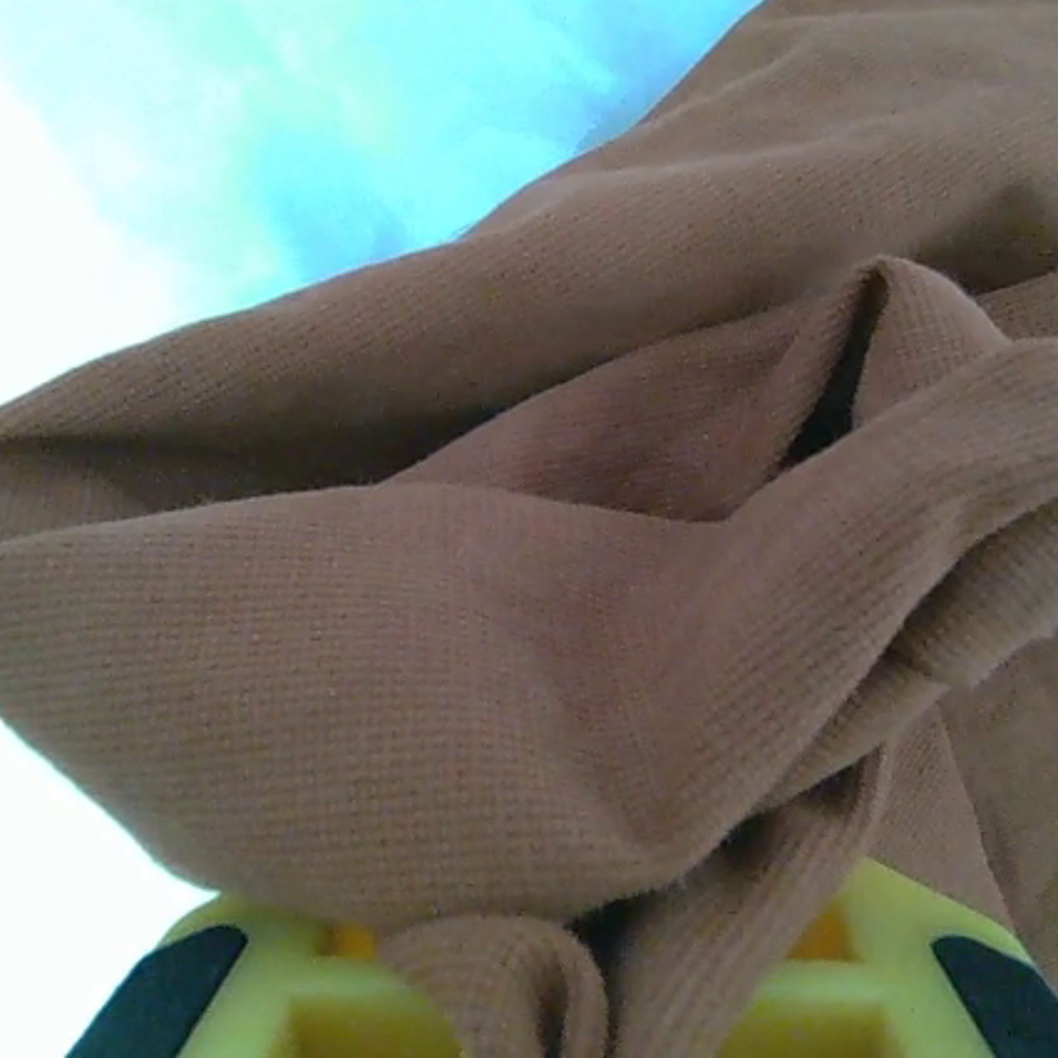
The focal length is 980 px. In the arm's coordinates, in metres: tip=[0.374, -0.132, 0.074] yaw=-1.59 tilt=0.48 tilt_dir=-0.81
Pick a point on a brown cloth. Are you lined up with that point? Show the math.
Brown cloth: at (512, 597)
Where the gripper would land: (451, 645)
Error right in the image ≈ -0.011 m (as if seen from straight overhead; perspective puts the point's pixel right of the landing spot)
Error up in the image ≈ 0.026 m
Image right, in the arm's axes = (cos(yaw), sin(yaw)) = (cos(-1.59), sin(-1.59)) = (-0.019, -1.000)
Image up, in the arm's axes = (-sin(yaw), cos(yaw)) = (1.000, -0.019)
Move = error right × image right + error up × image up = -0.011 × (-0.019, -1.000) + 0.026 × (1.000, -0.019) = (0.026, 0.011) m
Target = tip + move = (0.374, -0.132) + (0.026, 0.011) = (0.400, -0.121) m
Distance to move = √(0.026² + 0.011²) = 0.028 m
Lined up (within 0.02 m)? 0.028 ≥ 0.02, so no
